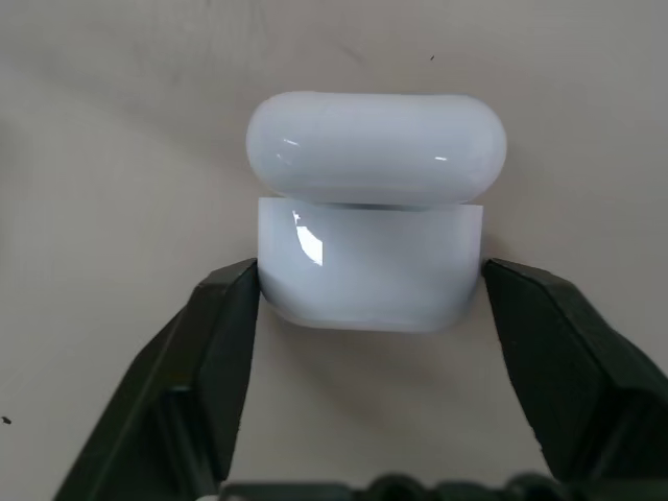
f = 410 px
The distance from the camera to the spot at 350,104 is 7.4 centimetres.
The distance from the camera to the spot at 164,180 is 10.6 centimetres.
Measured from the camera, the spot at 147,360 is 6.5 centimetres away.
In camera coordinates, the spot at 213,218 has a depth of 10.2 centimetres.
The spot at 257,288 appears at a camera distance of 9.6 centimetres.
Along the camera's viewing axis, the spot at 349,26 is 10.1 centimetres out.
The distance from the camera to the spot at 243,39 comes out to 10.4 centimetres.
